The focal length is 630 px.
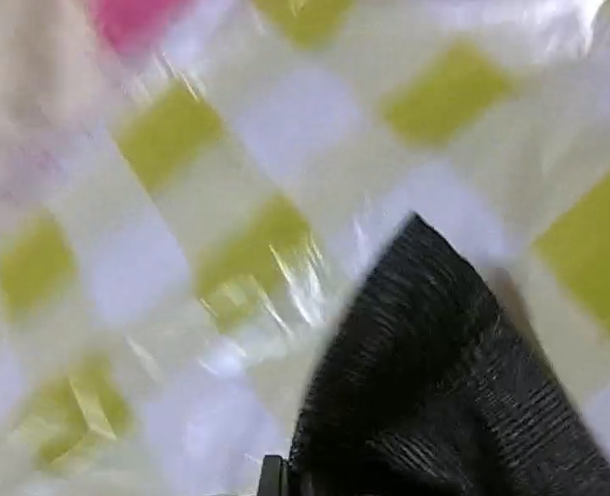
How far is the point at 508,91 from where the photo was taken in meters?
0.233

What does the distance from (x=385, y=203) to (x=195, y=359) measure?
99 millimetres

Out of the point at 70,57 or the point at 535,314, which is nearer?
the point at 535,314

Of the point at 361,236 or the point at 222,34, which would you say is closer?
the point at 361,236

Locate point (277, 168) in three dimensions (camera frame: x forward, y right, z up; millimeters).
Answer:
(278, -12, 35)

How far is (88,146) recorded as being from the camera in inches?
13.90

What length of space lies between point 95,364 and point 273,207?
0.109 m

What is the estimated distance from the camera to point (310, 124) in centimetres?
27.8

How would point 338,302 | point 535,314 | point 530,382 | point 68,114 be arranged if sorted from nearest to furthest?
point 530,382 → point 535,314 → point 338,302 → point 68,114

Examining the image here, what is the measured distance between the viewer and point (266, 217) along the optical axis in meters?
0.269

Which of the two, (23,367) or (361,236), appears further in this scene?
(23,367)

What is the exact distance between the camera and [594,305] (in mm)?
185

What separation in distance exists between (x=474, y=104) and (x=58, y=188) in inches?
9.31

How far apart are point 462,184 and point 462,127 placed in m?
0.026

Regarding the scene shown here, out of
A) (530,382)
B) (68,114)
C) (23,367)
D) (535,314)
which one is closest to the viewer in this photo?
(530,382)

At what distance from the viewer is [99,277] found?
0.301m

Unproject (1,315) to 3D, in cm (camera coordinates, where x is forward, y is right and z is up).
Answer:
(31.7, -16.7, -3.4)

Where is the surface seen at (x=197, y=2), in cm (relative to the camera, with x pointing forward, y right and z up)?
(35.1, -6.3, 14.7)

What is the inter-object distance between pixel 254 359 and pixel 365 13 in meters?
0.165

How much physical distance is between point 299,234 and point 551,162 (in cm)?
10.4

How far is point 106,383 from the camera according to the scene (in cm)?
26.7

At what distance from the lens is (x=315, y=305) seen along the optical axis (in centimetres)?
23.7

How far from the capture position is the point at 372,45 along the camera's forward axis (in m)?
0.274
